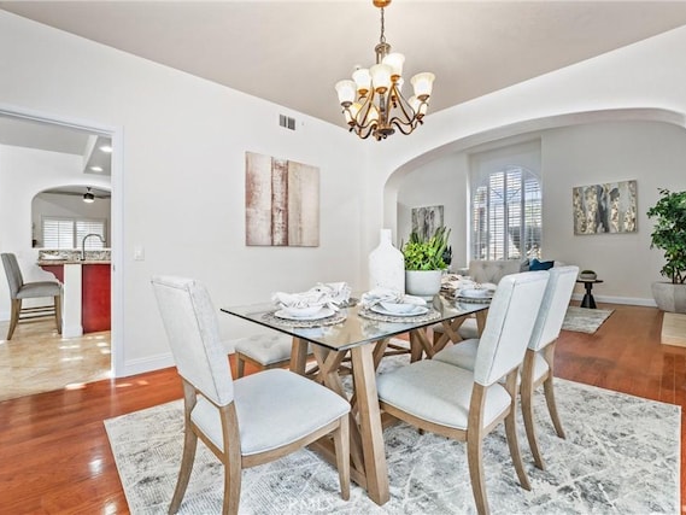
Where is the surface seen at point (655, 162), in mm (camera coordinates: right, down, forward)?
(5217, -1596, 5996)

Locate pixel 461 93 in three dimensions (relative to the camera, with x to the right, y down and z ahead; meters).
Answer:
(1.17, -1.63, 3.47)

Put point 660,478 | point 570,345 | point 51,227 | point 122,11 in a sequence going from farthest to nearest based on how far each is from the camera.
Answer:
point 51,227 > point 570,345 > point 122,11 > point 660,478

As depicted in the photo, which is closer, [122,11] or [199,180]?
[122,11]

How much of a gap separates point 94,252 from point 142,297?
3.04m

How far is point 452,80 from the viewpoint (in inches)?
126

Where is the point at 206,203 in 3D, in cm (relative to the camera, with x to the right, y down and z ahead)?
(-128, -50, 313)

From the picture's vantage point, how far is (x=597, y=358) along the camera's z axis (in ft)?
10.6

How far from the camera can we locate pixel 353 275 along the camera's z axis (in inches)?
178

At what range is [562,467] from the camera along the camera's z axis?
1614 millimetres

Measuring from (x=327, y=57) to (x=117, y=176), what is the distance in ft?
6.31

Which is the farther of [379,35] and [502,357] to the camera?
[379,35]

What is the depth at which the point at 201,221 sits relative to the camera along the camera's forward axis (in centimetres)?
311

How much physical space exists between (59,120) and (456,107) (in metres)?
3.61

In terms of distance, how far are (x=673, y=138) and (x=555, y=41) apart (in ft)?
16.1

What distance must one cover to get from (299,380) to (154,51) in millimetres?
2799

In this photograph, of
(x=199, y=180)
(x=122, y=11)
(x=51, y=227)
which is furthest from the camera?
(x=51, y=227)

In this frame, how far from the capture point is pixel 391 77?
2.08 m

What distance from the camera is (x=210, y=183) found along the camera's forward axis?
10.3 feet

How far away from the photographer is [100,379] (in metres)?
2.62

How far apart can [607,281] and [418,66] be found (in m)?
5.85

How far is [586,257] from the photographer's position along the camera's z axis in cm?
670

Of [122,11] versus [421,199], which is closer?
[122,11]
